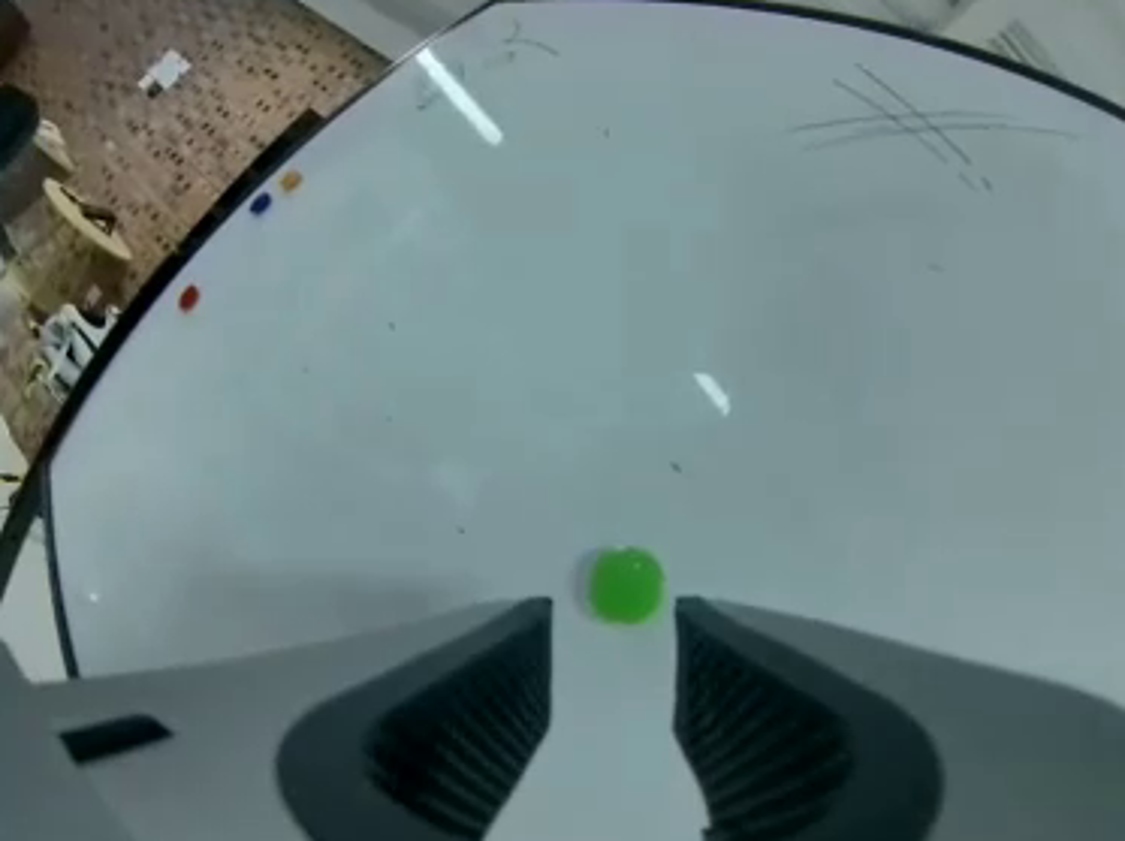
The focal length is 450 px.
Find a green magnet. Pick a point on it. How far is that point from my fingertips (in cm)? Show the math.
Where the fingertips would meet: pixel (591, 585), depth ≈ 10.7 cm
Green magnet: pixel (628, 583), depth ≈ 17.2 cm
Forward = object depth - fingertip depth = 17.2 - 10.7 = 6.5 cm
Right of the fingertips ≈ 1.0 cm
Down from the fingertips ≈ 3.2 cm
Distance = √(forward² + right² + down²) = √(6.5² + 1.0² + 3.2²) = 7.3 cm
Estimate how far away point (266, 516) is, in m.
0.224
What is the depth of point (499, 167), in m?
0.327
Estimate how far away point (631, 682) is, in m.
0.157
